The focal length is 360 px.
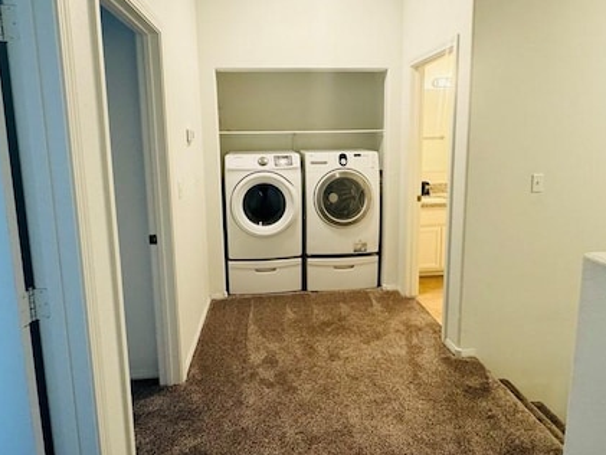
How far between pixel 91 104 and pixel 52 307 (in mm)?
602

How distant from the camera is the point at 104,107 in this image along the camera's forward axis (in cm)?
114

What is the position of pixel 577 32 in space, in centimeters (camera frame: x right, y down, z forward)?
(163, -117, 208)

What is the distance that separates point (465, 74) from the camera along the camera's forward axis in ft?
7.00

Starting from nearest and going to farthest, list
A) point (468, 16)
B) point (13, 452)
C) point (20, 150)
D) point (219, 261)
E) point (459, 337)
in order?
point (20, 150)
point (13, 452)
point (468, 16)
point (459, 337)
point (219, 261)

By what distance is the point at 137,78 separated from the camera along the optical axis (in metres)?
1.80

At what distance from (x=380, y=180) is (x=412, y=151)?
1.37 ft

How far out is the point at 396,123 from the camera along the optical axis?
3165 millimetres

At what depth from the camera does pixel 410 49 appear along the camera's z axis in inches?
112

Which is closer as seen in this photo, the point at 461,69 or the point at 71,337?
the point at 71,337

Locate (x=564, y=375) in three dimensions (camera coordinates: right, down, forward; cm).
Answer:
(178, 97, 268)

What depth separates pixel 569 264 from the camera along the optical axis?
96.1 inches

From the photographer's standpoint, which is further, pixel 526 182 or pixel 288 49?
pixel 288 49

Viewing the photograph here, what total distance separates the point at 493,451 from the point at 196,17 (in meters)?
3.37

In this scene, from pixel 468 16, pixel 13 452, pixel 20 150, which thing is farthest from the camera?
pixel 468 16

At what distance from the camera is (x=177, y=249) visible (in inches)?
84.5

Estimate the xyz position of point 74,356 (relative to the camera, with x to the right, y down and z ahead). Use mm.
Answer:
(-651, 355, 1071)

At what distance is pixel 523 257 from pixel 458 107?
1034 mm

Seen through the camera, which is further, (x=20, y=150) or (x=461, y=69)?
(x=461, y=69)

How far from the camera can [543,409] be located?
2552 mm

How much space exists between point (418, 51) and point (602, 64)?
3.75 ft

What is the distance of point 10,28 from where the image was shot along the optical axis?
834mm

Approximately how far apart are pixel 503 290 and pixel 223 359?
1858 millimetres
